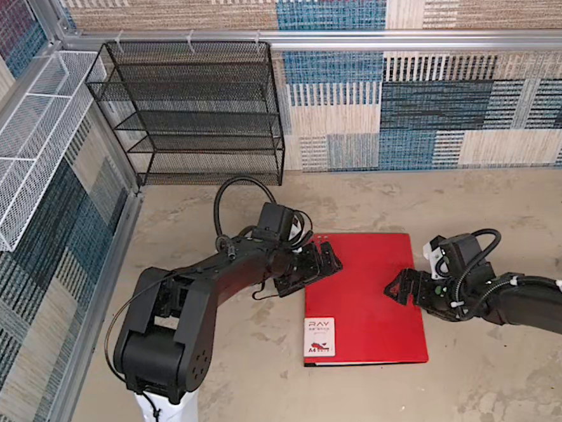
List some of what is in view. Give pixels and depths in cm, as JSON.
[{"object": "black wire shelf rack", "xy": [183, 113], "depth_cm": 112.3}]
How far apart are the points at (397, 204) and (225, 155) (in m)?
0.450
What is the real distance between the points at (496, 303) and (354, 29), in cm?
60.2
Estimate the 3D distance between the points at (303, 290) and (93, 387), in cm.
42.9
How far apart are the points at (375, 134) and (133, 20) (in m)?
0.575
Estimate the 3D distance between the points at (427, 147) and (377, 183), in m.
0.156
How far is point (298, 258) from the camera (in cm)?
88.9
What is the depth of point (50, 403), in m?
0.920
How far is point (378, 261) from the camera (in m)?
1.110
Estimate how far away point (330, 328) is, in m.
0.940
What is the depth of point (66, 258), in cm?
98.5
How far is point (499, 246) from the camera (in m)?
0.810
